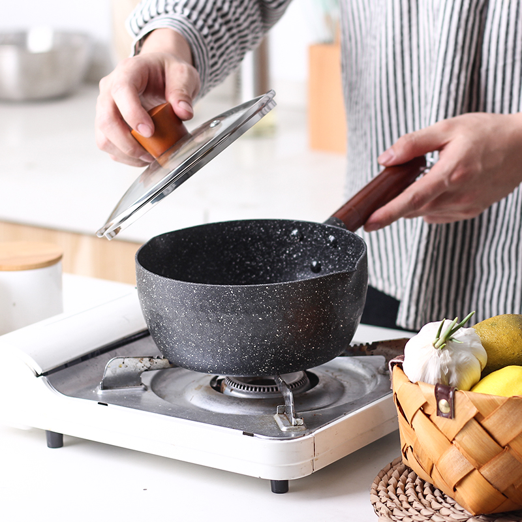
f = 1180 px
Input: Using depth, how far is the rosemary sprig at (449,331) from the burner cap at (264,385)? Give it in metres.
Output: 0.206
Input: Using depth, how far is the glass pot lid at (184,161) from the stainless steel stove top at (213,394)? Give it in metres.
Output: 0.192
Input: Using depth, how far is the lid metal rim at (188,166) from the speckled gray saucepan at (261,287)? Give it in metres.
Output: 0.119
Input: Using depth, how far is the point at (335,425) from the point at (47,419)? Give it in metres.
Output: 0.233
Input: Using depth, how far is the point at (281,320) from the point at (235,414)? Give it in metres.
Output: 0.091
